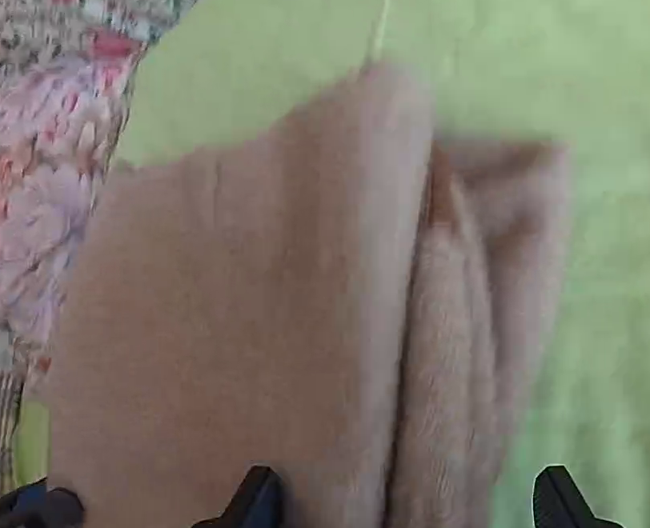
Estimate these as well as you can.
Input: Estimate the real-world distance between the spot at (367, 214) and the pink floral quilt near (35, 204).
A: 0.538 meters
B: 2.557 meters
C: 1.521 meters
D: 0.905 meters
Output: A
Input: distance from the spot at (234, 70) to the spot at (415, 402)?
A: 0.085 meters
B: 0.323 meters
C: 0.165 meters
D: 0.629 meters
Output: B
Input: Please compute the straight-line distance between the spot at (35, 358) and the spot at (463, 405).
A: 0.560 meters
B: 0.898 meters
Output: A
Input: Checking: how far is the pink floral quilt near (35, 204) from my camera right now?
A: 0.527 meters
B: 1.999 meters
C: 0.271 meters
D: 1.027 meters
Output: A
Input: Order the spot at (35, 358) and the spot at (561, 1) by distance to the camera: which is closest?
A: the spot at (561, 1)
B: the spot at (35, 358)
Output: A
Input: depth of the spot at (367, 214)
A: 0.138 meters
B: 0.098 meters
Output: A
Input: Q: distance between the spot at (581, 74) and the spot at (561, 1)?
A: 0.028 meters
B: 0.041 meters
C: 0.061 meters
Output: B
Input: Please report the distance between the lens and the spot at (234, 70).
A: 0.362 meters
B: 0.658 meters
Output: A
